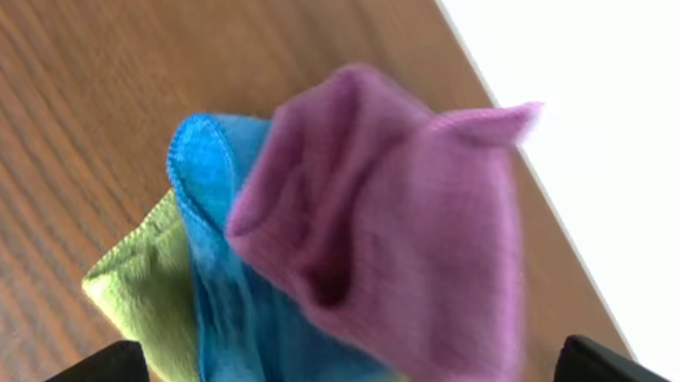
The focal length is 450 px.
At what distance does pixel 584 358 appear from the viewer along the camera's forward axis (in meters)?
0.083

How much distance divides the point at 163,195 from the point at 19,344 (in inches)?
3.34

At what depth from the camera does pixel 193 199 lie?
0.168 meters

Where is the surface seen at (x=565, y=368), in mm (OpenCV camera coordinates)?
(47, 37, 90)

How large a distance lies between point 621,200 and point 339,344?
0.284 metres

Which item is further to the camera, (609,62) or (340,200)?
(609,62)

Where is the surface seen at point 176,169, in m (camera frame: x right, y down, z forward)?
(-0.063, -0.008, 0.171)

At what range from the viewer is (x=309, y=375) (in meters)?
0.178

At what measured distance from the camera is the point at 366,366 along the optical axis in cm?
19.2

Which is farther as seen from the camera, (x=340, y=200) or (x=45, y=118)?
(x=45, y=118)

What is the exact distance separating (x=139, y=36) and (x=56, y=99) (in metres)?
0.052

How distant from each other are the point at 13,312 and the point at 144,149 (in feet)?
0.291

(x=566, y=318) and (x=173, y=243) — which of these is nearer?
(x=173, y=243)

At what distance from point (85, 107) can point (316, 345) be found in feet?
0.500

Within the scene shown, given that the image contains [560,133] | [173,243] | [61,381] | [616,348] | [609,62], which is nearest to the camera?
[61,381]

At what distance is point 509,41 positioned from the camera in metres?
0.343

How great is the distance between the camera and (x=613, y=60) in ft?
1.015

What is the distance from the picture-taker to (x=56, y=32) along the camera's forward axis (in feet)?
0.685

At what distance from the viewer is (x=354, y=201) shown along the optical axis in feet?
0.534

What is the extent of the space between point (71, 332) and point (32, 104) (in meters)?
0.102

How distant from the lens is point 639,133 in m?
0.320

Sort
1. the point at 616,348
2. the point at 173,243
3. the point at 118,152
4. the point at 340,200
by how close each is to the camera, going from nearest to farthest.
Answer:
the point at 340,200 → the point at 173,243 → the point at 118,152 → the point at 616,348

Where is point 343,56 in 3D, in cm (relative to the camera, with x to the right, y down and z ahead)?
(0.2, -8.7, 29.2)
